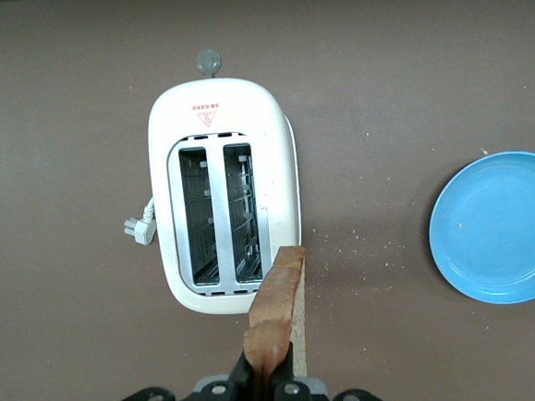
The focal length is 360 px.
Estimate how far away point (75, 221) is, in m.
0.502
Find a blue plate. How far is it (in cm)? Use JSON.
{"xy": [505, 222], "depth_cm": 47.0}
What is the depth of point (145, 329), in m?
0.523
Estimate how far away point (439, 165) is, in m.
0.469
